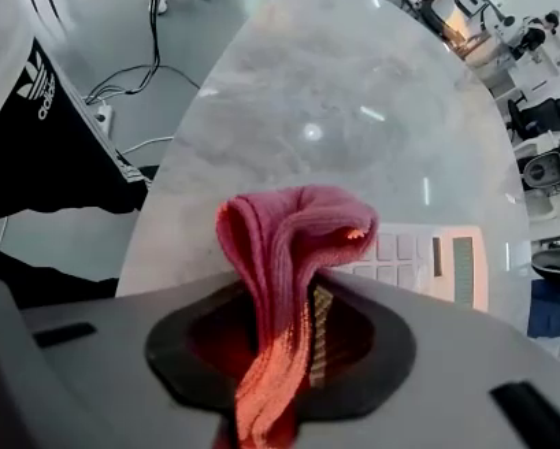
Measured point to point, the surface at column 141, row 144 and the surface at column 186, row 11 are 0.959 m apart.
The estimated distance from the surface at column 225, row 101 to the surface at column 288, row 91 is 0.054 m.
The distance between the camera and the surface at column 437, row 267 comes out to 0.141 m.
